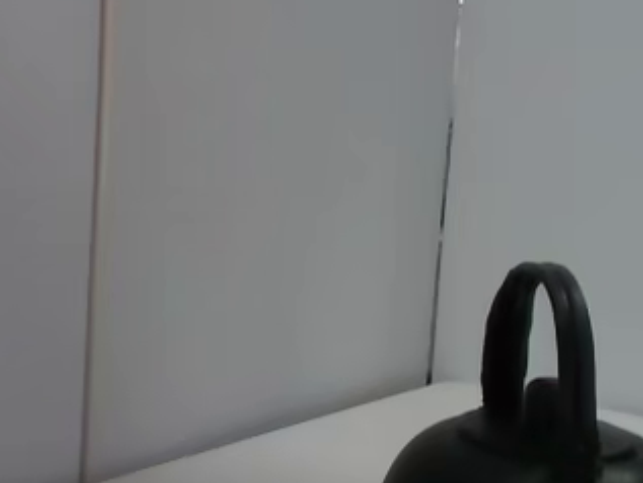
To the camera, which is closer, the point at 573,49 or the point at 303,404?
the point at 303,404

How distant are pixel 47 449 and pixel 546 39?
514 millimetres

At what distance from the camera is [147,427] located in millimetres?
721

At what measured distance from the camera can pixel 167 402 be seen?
2.410ft

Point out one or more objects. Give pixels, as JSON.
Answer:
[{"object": "handle arch", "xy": [538, 339]}]

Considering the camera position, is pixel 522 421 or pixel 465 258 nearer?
pixel 522 421

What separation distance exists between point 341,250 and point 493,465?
1.380ft

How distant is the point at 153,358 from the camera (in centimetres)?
71.7

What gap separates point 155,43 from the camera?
0.69 metres

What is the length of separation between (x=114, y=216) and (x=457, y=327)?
415 millimetres

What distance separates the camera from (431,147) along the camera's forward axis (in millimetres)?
975

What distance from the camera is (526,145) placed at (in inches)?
38.28

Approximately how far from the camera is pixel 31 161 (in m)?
0.62

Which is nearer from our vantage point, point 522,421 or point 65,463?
point 522,421

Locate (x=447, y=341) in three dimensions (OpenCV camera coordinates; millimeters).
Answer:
(104, 83, 1021)

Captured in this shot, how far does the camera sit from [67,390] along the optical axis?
0.66 meters

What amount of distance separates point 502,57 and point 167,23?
0.36m

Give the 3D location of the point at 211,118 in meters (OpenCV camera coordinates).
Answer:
(-0.065, -0.073, 0.739)
